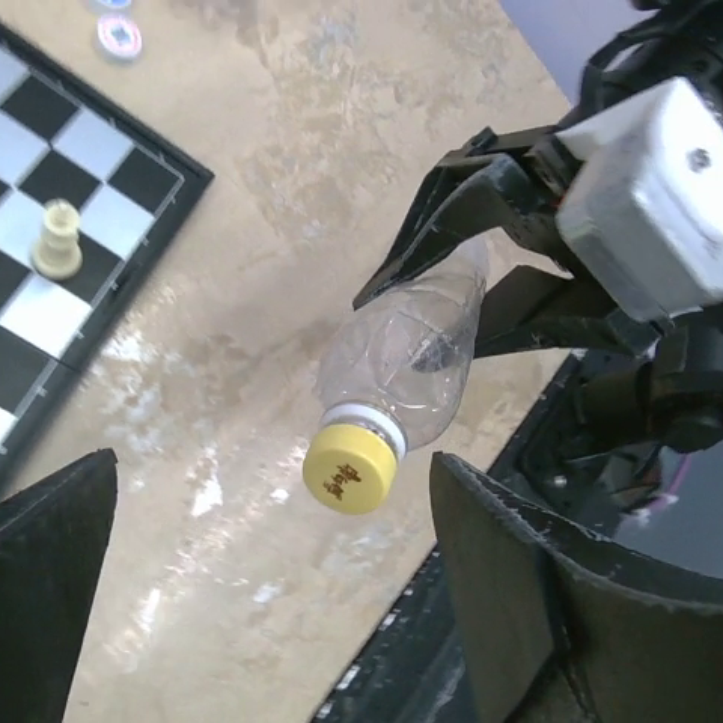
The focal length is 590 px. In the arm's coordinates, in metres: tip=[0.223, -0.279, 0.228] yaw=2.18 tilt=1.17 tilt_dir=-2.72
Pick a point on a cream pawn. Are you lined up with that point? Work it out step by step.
Cream pawn: at (54, 241)
Where the gripper would land if it went straight down: (133, 504)
Gap right in the picture: about -0.059 m
Gap up in the picture: about 0.120 m
Picture right, in the arm's axes = (cos(yaw), sin(yaw)) = (cos(2.18), sin(2.18)) = (-0.572, 0.820)
Picture up, in the arm's axes = (-sin(yaw), cos(yaw)) = (-0.820, -0.572)
Move = gap right * picture right + gap up * picture up = -0.059 * (-0.572, 0.820) + 0.120 * (-0.820, -0.572) = (-0.065, -0.117) m
New position = tip + move = (0.223, -0.279) + (-0.065, -0.117) = (0.158, -0.396) m
Distance to move = sqrt((-0.065)^2 + (-0.117)^2) = 0.134 m
Lined up (within 0.02 m)? 0.134 >= 0.02, so no
